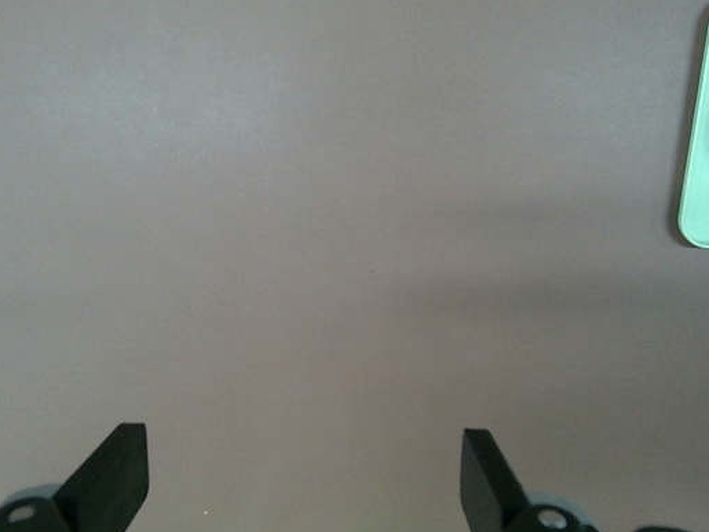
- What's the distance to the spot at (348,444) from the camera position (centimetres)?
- 66.1 centimeters from the camera.
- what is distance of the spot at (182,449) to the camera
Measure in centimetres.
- The camera is 66.4 centimeters from the spot at (182,449).
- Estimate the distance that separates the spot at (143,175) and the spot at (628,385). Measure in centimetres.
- Roughly 61.6 centimeters.
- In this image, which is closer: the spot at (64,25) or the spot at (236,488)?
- Looks like the spot at (64,25).
